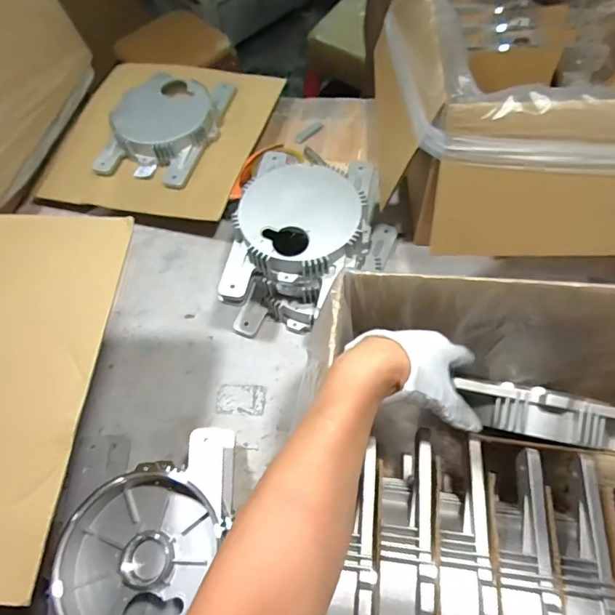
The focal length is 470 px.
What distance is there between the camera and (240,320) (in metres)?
0.726

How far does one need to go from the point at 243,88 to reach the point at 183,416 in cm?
64.8

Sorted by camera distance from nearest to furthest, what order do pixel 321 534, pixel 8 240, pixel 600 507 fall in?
pixel 321 534, pixel 600 507, pixel 8 240

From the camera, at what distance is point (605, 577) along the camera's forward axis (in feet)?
1.252

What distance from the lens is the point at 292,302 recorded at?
69.6 centimetres

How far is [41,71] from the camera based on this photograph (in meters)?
0.858

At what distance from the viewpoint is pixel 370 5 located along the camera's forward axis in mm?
954

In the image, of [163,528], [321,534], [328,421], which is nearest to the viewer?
[321,534]

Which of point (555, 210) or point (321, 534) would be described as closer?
point (321, 534)

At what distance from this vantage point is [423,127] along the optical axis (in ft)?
1.948

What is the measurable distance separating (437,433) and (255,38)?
6.333 ft

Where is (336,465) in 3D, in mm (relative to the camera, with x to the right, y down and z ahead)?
(19, 106, 313)

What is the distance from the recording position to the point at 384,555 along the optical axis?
398mm

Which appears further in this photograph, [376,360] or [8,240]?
[8,240]

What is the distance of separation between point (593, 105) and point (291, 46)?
1792mm

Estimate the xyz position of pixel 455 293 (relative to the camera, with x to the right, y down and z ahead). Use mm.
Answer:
(139, -13, 438)

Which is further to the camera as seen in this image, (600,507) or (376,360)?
(600,507)

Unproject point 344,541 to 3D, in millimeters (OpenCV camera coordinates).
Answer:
(25, 157, 313)

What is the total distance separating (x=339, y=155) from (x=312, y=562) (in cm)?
75.7

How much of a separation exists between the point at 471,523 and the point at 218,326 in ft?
1.527

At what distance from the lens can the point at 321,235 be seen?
25.22 inches

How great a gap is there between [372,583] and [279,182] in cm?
52.3

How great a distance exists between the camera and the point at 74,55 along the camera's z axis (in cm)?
92.6
